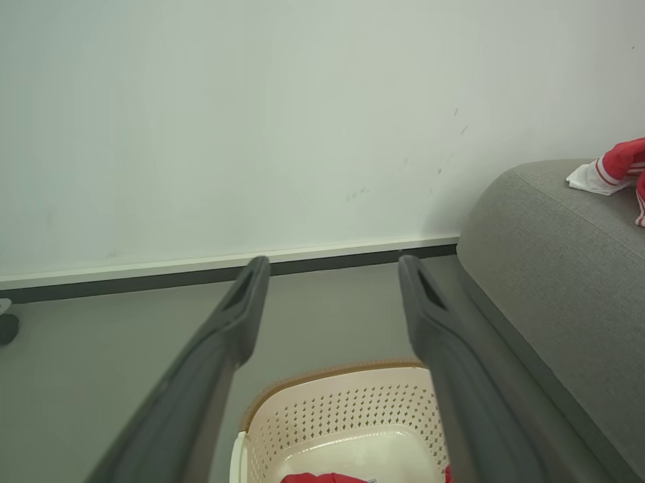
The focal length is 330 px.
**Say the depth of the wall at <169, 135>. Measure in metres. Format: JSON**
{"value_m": 0.551}

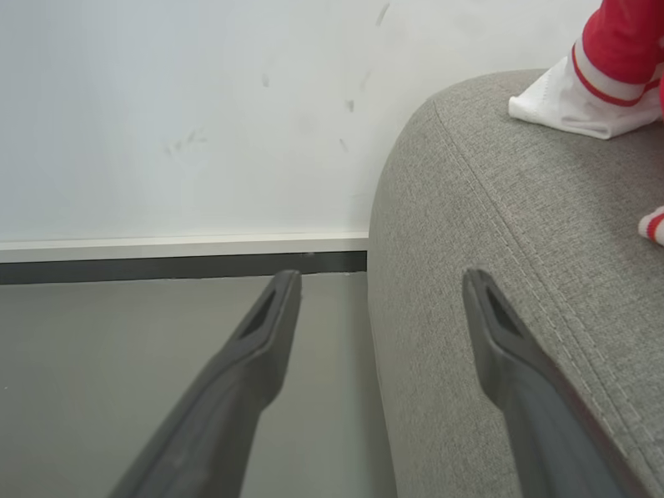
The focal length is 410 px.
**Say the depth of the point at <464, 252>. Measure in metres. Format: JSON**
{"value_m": 0.189}

